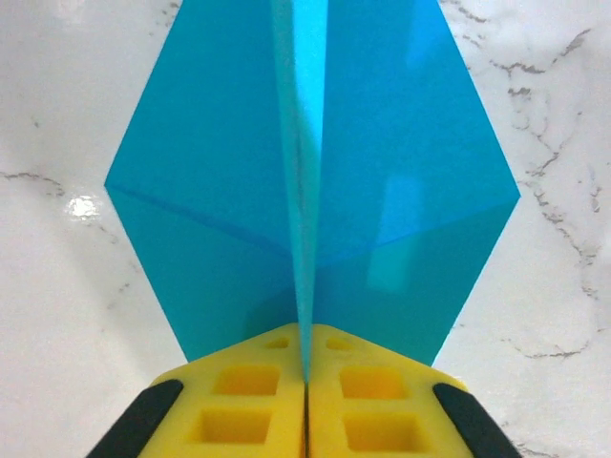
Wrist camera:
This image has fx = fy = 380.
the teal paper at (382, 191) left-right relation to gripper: right
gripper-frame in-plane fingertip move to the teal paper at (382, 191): 0.8 inches right, then 1.3 inches up
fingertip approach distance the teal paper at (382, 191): 0.9 inches
